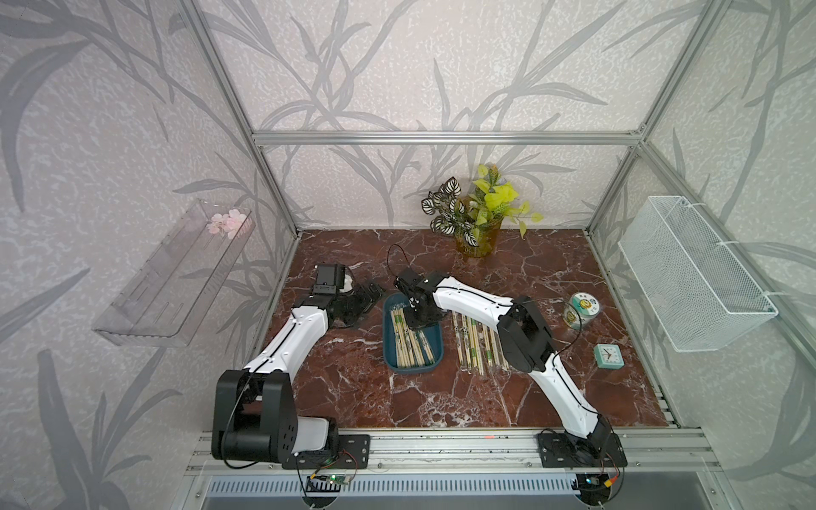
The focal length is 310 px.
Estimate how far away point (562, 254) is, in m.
1.154
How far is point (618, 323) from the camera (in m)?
0.973
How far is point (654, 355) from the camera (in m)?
0.941
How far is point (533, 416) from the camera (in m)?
0.803
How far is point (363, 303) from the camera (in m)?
0.781
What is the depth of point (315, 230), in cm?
124.9
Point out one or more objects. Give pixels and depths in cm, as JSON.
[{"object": "amber glass vase", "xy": [485, 236], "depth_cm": 118.4}, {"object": "green artificial plant", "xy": [489, 200], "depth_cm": 97.9}, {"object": "pink artificial flower", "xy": [228, 225], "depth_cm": 77.7}, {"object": "small green square clock", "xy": [606, 356], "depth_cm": 88.2}]
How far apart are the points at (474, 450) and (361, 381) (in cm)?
33.9
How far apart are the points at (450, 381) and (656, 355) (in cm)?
62.6
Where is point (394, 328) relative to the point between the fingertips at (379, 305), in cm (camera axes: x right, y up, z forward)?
3.4, -8.1, 6.8
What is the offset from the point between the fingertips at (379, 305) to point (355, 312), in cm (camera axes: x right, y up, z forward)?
-4.1, 0.0, -11.1
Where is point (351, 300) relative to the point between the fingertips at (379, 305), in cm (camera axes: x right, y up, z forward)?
-5.0, 3.1, -12.0
